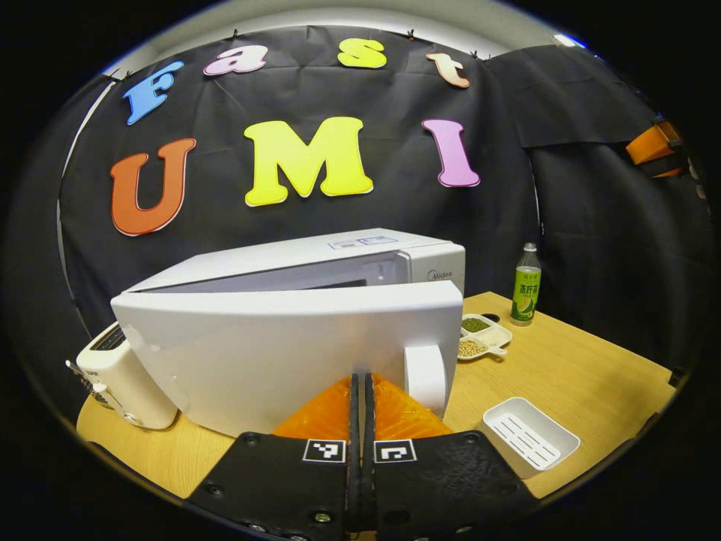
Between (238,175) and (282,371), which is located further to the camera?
(238,175)

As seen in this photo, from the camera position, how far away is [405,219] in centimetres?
71.3

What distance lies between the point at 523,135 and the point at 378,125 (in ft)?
1.899

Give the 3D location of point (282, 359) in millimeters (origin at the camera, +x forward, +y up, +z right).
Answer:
(128, -60, -46)

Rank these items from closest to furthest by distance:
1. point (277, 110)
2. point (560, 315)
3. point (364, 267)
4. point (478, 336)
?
1. point (364, 267)
2. point (478, 336)
3. point (277, 110)
4. point (560, 315)

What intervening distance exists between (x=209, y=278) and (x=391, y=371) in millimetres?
191

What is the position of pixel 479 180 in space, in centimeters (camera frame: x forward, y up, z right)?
(70.2, 35.4, 40.8)

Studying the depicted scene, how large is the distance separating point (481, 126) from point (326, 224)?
0.713m

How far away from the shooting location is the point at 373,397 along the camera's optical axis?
0.106 meters

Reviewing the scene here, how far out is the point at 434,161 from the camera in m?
0.688

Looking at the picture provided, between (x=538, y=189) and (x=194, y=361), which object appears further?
(x=538, y=189)

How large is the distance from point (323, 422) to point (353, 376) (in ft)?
0.156

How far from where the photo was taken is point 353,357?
13.0cm

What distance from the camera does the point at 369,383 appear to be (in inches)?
4.74

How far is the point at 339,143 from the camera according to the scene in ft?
2.018

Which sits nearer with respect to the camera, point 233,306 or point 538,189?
point 233,306

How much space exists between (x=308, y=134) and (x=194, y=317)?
668 mm

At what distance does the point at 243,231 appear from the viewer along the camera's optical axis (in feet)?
1.875

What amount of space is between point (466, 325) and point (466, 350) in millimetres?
91

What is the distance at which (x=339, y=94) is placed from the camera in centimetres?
57.5

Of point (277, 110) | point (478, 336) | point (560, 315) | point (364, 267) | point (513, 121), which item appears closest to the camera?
point (364, 267)

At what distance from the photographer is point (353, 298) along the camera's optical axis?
12.9 cm

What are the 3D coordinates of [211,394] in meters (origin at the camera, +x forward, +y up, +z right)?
(0.137, -0.109, -0.118)
